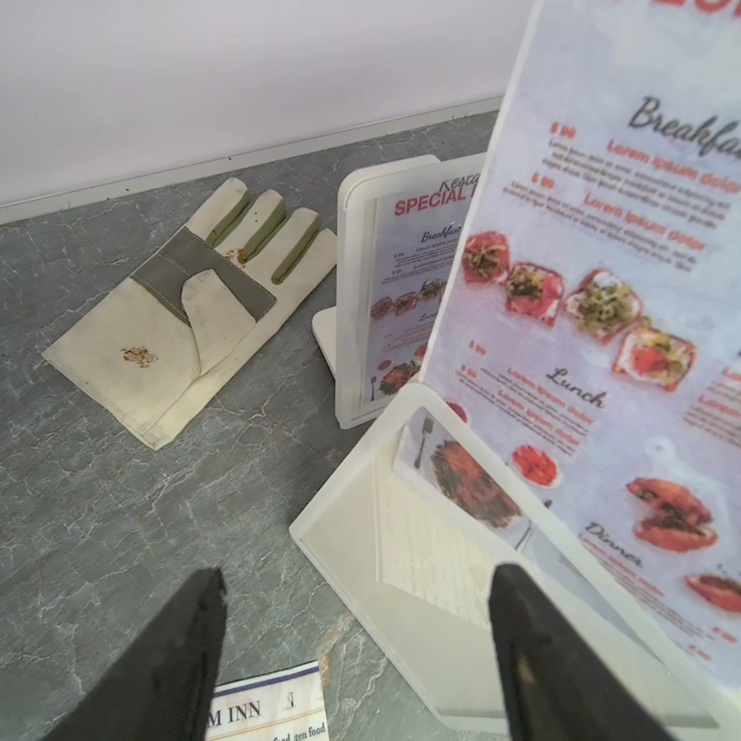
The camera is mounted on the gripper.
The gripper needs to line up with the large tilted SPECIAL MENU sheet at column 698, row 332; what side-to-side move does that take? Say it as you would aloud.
Right: ten centimetres.
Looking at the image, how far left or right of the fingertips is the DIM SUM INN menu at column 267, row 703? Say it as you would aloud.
Left: six centimetres.
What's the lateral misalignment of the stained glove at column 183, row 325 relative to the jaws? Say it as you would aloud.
Left: fifteen centimetres.
